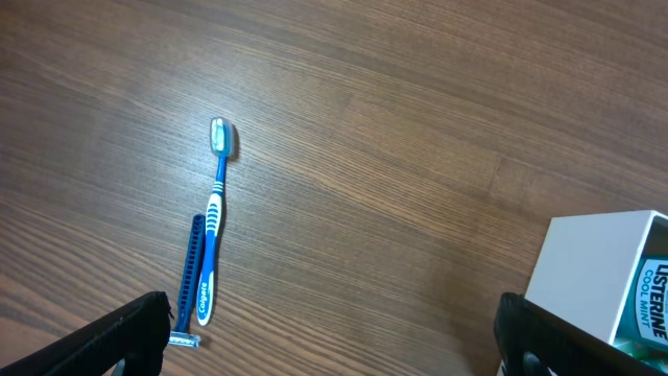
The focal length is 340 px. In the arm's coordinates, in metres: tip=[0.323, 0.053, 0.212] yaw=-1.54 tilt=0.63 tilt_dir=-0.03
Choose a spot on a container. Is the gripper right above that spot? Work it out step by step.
Container: at (590, 273)
Where the gripper would land: (323, 265)
Gap right in the image: about 0.203 m
Gap up in the image: about -0.002 m
Image right, in the arm's axes = (cos(yaw), sin(yaw)) = (cos(-1.54), sin(-1.54)) = (0.031, -1.000)
Image up, in the arm's axes = (-sin(yaw), cos(yaw)) = (1.000, 0.031)
Move = gap right * image right + gap up * image up = 0.203 * (0.031, -1.000) + (-0.002) * (1.000, 0.031) = (0.004, -0.203) m
New position = tip + move = (0.323, 0.053) + (0.004, -0.203) = (0.327, -0.150) m
Length of the move = sqrt(0.004^2 + (-0.203)^2) = 0.203 m
Lined up (within 0.02 m)? 0.203 >= 0.02, so no
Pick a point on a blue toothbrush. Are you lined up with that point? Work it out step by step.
Blue toothbrush: at (214, 220)
Where the gripper would land: (323, 265)
Gap right in the image: about -0.100 m
Gap up in the image: about 0.039 m
Image right, in the arm's axes = (cos(yaw), sin(yaw)) = (cos(-1.54), sin(-1.54)) = (0.031, -1.000)
Image up, in the arm's axes = (-sin(yaw), cos(yaw)) = (1.000, 0.031)
Move = gap right * image right + gap up * image up = -0.100 * (0.031, -1.000) + 0.039 * (1.000, 0.031) = (0.036, 0.101) m
New position = tip + move = (0.323, 0.053) + (0.036, 0.101) = (0.359, 0.154) m
Length of the move = sqrt(0.036^2 + 0.101^2) = 0.107 m
Lined up (within 0.02 m)? 0.107 >= 0.02, so no
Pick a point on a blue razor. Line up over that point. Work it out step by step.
Blue razor: at (190, 282)
Where the gripper would land: (323, 265)
Gap right in the image: about -0.119 m
Gap up in the image: about -0.016 m
Image right, in the arm's axes = (cos(yaw), sin(yaw)) = (cos(-1.54), sin(-1.54)) = (0.031, -1.000)
Image up, in the arm's axes = (-sin(yaw), cos(yaw)) = (1.000, 0.031)
Move = gap right * image right + gap up * image up = -0.119 * (0.031, -1.000) + (-0.016) * (1.000, 0.031) = (-0.020, 0.119) m
New position = tip + move = (0.323, 0.053) + (-0.020, 0.119) = (0.303, 0.172) m
Length of the move = sqrt((-0.020)^2 + 0.119^2) = 0.121 m
Lined up already (within 0.02 m)? 0.121 >= 0.02, so no
